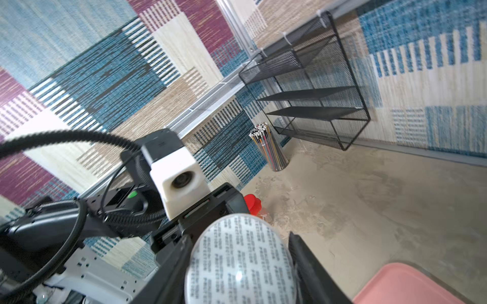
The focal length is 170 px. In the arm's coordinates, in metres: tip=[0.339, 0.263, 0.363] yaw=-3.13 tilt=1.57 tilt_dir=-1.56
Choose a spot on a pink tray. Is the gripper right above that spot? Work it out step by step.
Pink tray: at (399, 285)
Going straight down, the gripper lands at: (241, 247)
Error right in the image ≈ 0.088 m
Error up in the image ≈ 0.103 m (measured parallel to the ground, though from here the point appears below the landing spot)
Image right, in the arm's axes = (cos(yaw), sin(yaw)) = (cos(-3.13), sin(-3.13)) = (-1.000, -0.012)
Image up, in the arm's axes = (-sin(yaw), cos(yaw)) = (0.012, -1.000)
Move = error right × image right + error up × image up = 0.088 × (-1.000, -0.012) + 0.103 × (0.012, -1.000) = (-0.087, -0.104) m
Target = tip + move = (0.339, 0.263) + (-0.087, -0.104) = (0.252, 0.159) m
Length of the move = √((-0.087)² + (-0.104)²) = 0.136 m
Lined up (within 0.02 m)? 0.136 ≥ 0.02, so no
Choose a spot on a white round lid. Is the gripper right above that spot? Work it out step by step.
White round lid: at (241, 265)
Going straight down, the gripper lands at: (241, 247)
Error right in the image ≈ 0.004 m
Error up in the image ≈ -0.012 m
Image right, in the arm's axes = (cos(yaw), sin(yaw)) = (cos(-3.13), sin(-3.13)) = (-1.000, -0.012)
Image up, in the arm's axes = (-sin(yaw), cos(yaw)) = (0.012, -1.000)
Move = error right × image right + error up × image up = 0.004 × (-1.000, -0.012) + (-0.012) × (0.012, -1.000) = (-0.004, 0.012) m
Target = tip + move = (0.339, 0.263) + (-0.004, 0.012) = (0.335, 0.275) m
Length of the move = √((-0.004)² + 0.012²) = 0.013 m
Lined up (within 0.02 m)? 0.013 < 0.02, so yes
